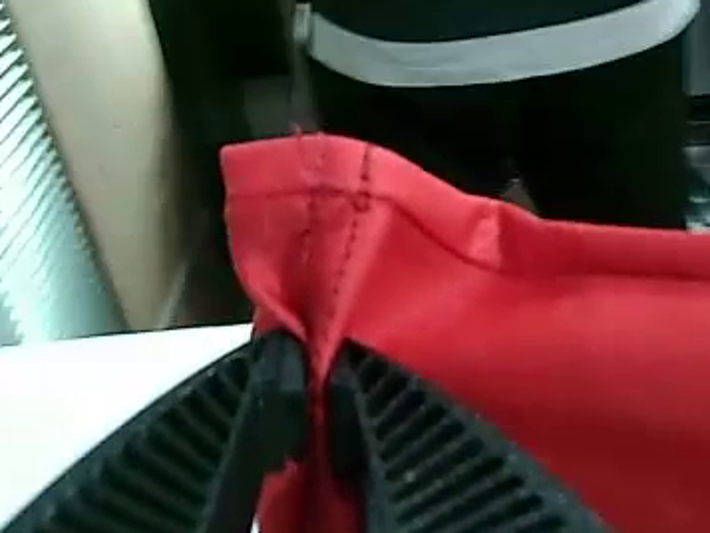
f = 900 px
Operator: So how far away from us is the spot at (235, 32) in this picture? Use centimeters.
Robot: It's roughly 211.1 cm from the lens.
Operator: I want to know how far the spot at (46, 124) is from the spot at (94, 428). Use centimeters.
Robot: It comes to 82.9 cm.
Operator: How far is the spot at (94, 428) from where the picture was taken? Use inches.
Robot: Estimated at 22.9 in.
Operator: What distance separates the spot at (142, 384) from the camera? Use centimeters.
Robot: That's 61.0 cm.
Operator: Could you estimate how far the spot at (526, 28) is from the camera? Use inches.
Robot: Roughly 36.6 in from the viewpoint.
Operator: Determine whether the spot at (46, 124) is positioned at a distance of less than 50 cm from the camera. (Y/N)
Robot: N
